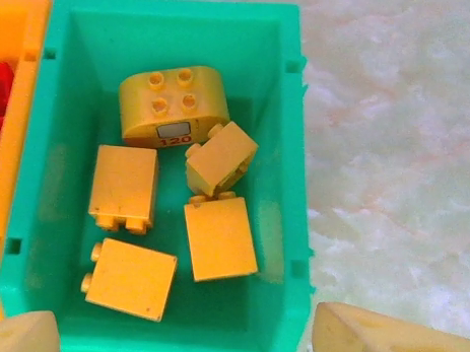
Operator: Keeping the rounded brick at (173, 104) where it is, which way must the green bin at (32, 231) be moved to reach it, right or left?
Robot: Right.
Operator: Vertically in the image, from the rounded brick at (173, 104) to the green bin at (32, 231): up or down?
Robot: Down.
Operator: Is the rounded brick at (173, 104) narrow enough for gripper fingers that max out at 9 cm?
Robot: Yes.
